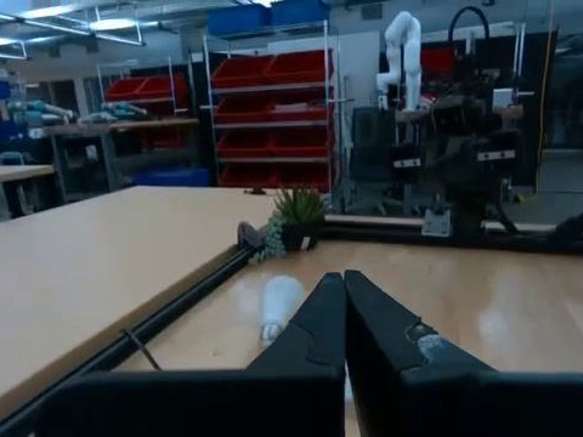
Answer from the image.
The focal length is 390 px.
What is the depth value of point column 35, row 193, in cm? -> About 344.2 cm from the camera.
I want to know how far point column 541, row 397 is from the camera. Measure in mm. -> The depth is 35 mm.
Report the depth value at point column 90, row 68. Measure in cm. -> The camera is 548.7 cm from point column 90, row 68.
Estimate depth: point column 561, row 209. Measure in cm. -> It's about 300.4 cm away.
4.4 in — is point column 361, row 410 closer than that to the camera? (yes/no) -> yes
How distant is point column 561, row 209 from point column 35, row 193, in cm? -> My estimate is 435.1 cm.
